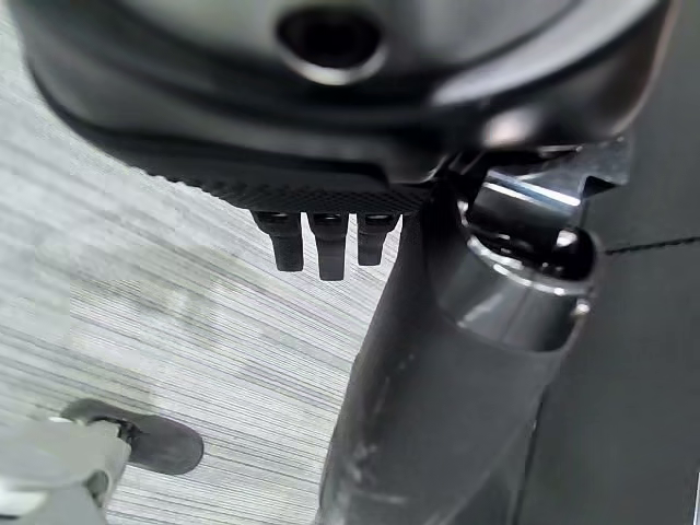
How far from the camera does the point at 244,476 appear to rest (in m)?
0.568

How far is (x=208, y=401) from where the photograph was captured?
0.547 meters

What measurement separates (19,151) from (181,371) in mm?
376

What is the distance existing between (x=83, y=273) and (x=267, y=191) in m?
0.553

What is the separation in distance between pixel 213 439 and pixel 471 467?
589 millimetres

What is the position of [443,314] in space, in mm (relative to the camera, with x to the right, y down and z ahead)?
(15, 7, 63)

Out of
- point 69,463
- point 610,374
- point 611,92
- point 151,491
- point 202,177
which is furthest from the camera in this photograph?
point 610,374

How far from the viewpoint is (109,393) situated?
0.484m

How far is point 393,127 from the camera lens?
0.050 m

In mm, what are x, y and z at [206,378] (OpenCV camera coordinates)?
(-260, 169, 548)

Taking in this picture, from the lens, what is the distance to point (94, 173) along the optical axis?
489 mm

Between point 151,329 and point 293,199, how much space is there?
21.42 inches

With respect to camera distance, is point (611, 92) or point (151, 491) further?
point (151, 491)

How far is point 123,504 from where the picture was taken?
485 mm

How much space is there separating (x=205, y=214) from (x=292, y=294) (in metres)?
0.202

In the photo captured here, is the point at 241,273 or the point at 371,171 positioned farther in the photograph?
the point at 241,273

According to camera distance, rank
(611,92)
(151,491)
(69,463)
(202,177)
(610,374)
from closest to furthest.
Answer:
(611,92)
(202,177)
(69,463)
(151,491)
(610,374)

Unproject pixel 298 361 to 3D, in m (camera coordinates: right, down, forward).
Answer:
(-0.126, 0.160, 0.624)

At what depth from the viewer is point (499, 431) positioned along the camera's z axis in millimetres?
72

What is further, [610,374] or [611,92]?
[610,374]

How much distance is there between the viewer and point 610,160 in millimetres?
54

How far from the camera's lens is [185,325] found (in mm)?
537

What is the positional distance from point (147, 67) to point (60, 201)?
0.586m
